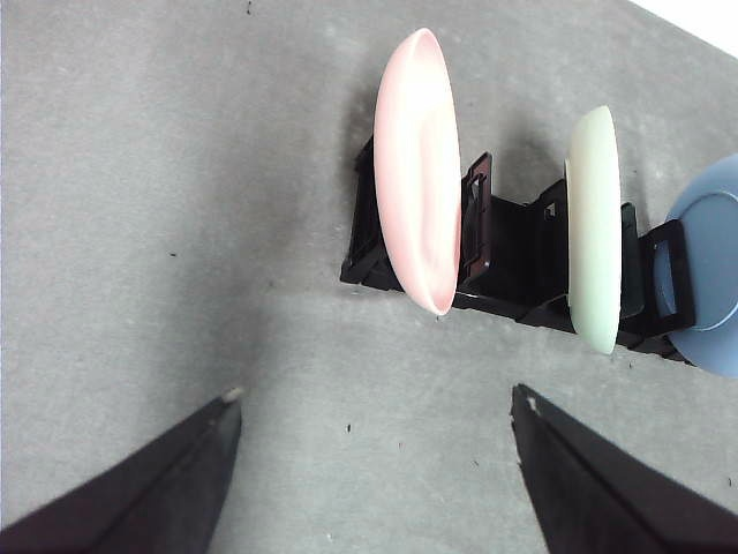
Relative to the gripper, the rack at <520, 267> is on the right.
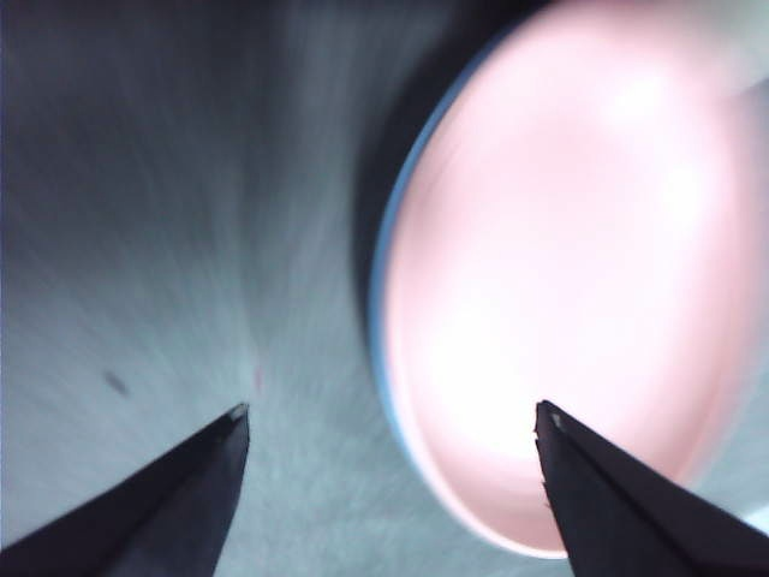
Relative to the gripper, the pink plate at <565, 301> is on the right.
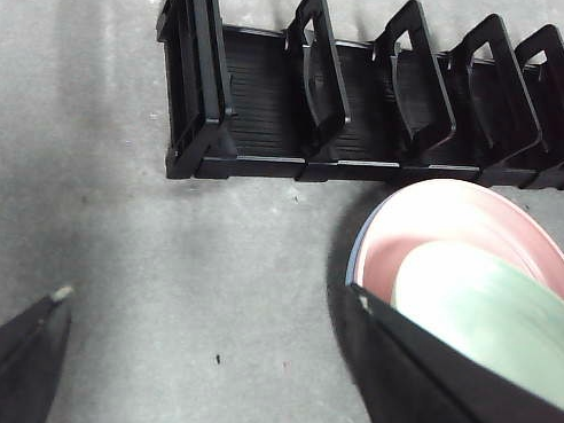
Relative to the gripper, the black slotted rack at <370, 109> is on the right.
